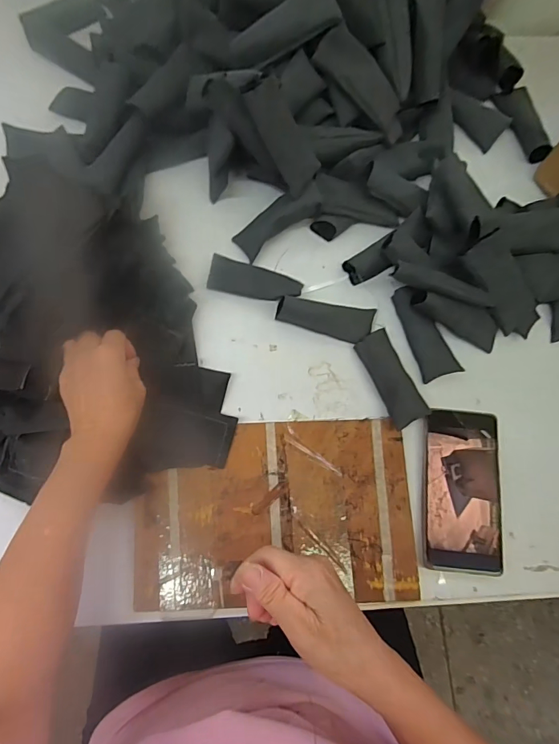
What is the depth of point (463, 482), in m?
0.408
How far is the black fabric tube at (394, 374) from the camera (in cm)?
43.4
